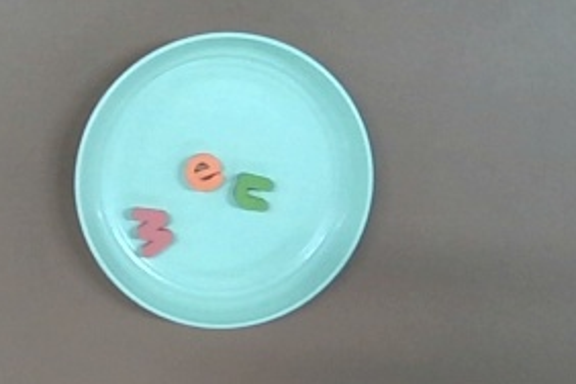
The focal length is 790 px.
The real-world width of the blue plate is close to eight inches.
The blue plate has a depth from the camera of twenty-two inches.
